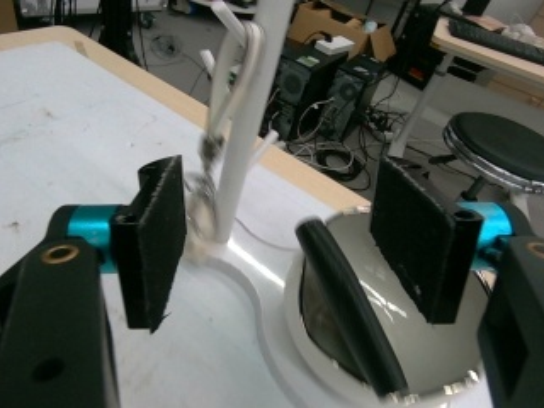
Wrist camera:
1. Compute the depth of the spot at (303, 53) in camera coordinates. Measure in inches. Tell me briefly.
Relative to the camera, the spot at (303, 53) sits at a depth of 64 in.
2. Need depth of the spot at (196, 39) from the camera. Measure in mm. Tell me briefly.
In camera coordinates, the spot at (196, 39) has a depth of 2473 mm.
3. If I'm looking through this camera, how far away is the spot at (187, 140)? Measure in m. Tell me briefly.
The spot at (187, 140) is at a depth of 0.45 m.
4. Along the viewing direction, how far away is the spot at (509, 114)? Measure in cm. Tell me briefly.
The spot at (509, 114) has a depth from the camera of 173 cm.
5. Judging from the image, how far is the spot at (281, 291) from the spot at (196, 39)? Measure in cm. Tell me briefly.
The spot at (196, 39) lies at a distance from the spot at (281, 291) of about 252 cm.
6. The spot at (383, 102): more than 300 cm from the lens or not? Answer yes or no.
No
